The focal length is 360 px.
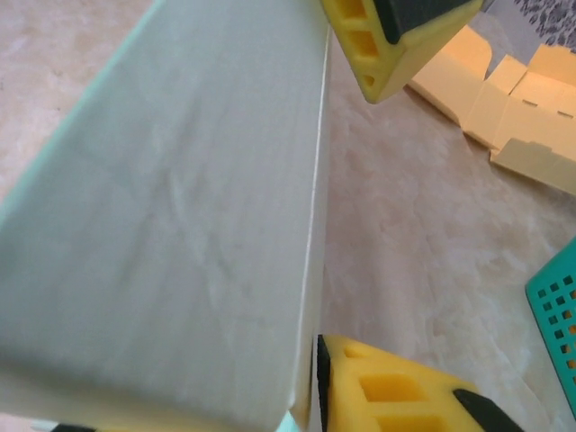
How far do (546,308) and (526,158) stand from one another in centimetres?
14.7

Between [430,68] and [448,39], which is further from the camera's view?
[430,68]

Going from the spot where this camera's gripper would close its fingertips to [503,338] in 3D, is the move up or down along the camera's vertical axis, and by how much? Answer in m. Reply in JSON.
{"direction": "down", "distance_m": 0.056}

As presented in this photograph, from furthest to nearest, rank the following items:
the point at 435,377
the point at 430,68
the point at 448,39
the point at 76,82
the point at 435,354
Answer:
1. the point at 430,68
2. the point at 76,82
3. the point at 435,354
4. the point at 448,39
5. the point at 435,377

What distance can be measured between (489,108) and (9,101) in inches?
19.64

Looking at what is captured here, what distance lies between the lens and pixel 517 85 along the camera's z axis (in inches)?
19.23

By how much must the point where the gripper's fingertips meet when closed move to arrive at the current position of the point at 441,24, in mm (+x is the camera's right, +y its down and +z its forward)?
(41, -88, 2)

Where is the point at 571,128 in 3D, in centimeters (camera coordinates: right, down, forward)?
(36.1, -11.7, 44.7)

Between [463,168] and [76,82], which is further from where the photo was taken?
[463,168]

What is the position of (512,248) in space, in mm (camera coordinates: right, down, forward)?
(208, 27, 326)

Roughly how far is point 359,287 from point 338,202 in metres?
0.074

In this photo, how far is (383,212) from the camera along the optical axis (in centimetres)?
29.9

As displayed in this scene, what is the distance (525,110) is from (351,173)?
1.050 ft

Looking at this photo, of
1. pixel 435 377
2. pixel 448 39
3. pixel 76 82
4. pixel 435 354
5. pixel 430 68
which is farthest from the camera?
pixel 430 68

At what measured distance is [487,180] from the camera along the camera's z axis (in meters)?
0.370

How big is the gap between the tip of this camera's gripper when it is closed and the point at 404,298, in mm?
190

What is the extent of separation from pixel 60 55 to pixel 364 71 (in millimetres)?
277

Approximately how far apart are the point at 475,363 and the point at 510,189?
210mm

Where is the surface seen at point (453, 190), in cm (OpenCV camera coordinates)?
(16.1, -2.9, 34.4)

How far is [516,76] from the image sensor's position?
19.08 inches

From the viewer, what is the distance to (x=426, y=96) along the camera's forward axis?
399mm

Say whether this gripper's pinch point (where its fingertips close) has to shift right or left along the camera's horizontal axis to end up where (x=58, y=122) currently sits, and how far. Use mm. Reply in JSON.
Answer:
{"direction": "left", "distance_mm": 161}

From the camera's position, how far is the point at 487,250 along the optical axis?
0.315 meters

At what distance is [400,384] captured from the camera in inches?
2.75

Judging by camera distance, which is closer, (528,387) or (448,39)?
(448,39)

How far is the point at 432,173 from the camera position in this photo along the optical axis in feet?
1.139

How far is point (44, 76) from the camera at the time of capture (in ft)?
0.859
